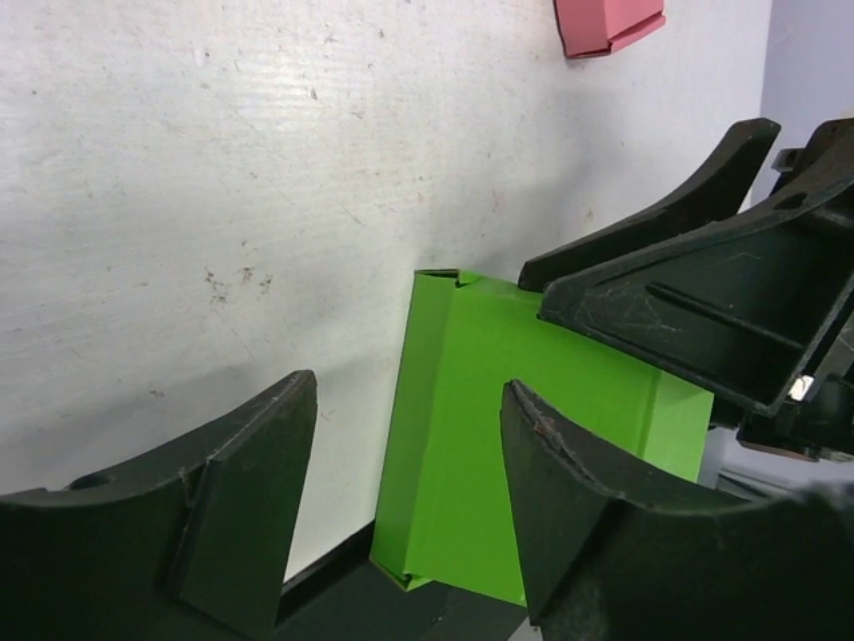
### Holding the pink box located at x=597, y=27 in place, would the gripper need a rightward shift to come in line with it?
Yep.

### Determine whether the green paper box located at x=475, y=334 lies to the left or right of the gripper fingers in image coordinates.
Right.

### For moving the pink box located at x=597, y=27 to the green paper box located at x=475, y=334, state the direction in the image: up or down.
Down.

